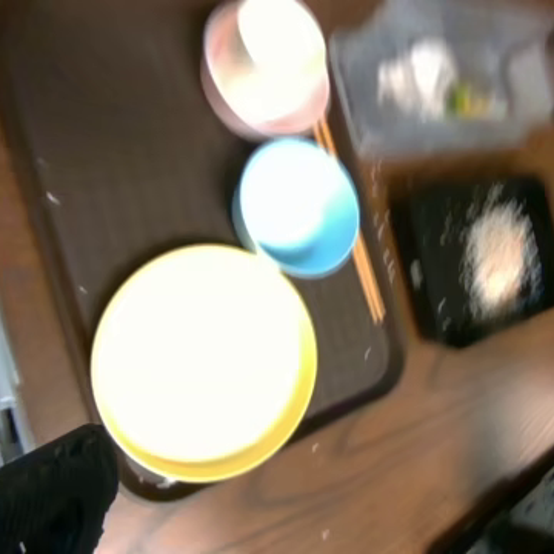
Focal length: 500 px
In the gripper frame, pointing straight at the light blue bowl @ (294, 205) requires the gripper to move down.
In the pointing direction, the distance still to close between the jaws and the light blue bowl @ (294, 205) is 40 centimeters.
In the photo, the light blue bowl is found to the left of the gripper.
